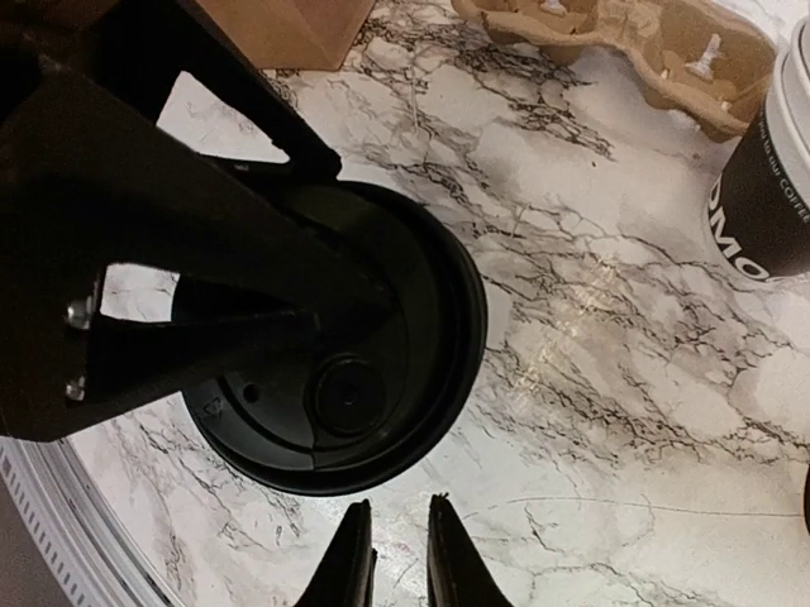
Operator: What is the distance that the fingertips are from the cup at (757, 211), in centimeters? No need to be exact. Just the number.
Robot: 18
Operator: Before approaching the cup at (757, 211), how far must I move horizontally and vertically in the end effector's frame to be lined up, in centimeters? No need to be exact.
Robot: 15 right, 6 up
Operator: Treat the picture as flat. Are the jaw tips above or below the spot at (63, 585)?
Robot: above
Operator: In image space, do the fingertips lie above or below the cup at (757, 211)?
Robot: below
